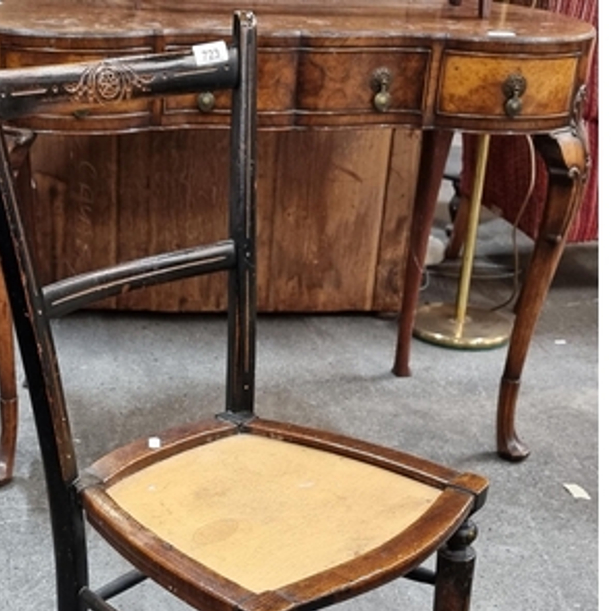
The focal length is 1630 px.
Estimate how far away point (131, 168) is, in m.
2.87
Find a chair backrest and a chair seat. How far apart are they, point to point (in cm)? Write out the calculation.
Chair backrest: at (106, 282), depth ≈ 160.0 cm
Chair seat: at (274, 514), depth ≈ 155.3 cm
Offset across the image ≈ 28.1 cm
Depth offset = 160.0 − 155.3 = 4.7 cm
Straight-line distance = √(offset across the image² + depth offset²) = √(28.1² + 4.7²) = 28.5 cm
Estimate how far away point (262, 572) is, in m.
1.46
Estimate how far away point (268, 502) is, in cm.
157.4
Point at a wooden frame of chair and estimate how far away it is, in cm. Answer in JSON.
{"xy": [241, 477], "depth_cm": 161.8}
